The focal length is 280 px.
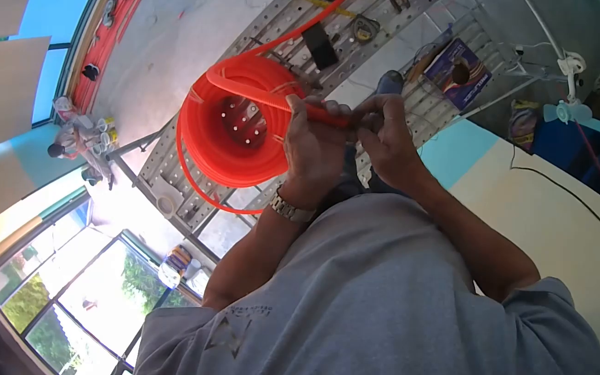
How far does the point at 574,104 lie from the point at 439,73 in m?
0.64

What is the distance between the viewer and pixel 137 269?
375.6 cm

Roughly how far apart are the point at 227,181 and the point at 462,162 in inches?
56.33

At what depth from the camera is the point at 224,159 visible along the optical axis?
86.1 cm

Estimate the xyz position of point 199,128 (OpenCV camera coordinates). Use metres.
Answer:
(-0.311, -0.174, 0.818)

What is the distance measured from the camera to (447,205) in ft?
1.18

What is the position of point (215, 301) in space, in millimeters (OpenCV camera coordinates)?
(-138, 185, 415)

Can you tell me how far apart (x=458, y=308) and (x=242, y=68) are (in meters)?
0.79

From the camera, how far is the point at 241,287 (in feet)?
1.37

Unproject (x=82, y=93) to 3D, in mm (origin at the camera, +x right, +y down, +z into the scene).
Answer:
(-3085, -1180, 2903)

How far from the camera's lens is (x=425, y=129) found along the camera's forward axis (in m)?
1.29

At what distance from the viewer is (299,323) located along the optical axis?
0.778 feet

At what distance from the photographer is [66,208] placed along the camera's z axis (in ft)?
10.60

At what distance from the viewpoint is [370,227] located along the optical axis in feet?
1.18

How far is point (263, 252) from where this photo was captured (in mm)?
412

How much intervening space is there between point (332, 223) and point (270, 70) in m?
0.58
